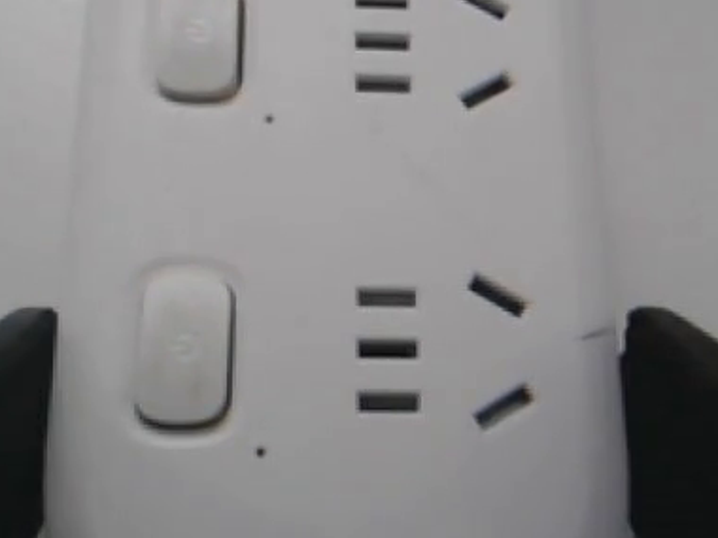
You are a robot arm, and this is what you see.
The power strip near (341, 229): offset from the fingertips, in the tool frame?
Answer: left: 0.001 m, up: 0.023 m, forward: 0.007 m
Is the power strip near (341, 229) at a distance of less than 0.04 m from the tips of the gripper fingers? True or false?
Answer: true
